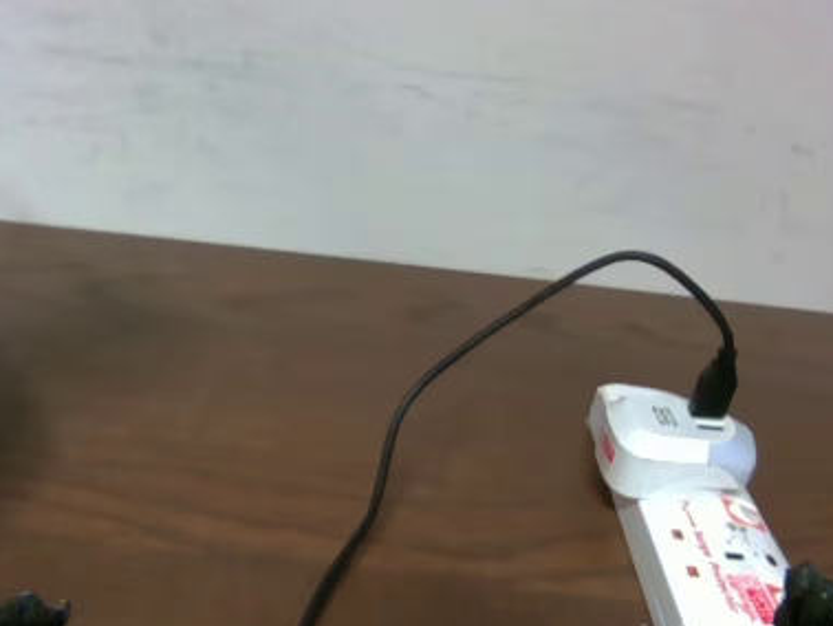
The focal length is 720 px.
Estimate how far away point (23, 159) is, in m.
0.57
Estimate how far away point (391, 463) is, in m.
0.38
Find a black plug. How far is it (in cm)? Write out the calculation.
Location: (715, 389)
Endpoints: (704, 418), (731, 346)
Apparent size = √((731 − 704)² + (418 − 346)²) = 77 px
Actual size ≈ 4.0 cm
Distance from the camera = focal length × actual size ÷ apparent size = 720 × 4.0 ÷ 77 = 37.4 cm
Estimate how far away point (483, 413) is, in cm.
43.0
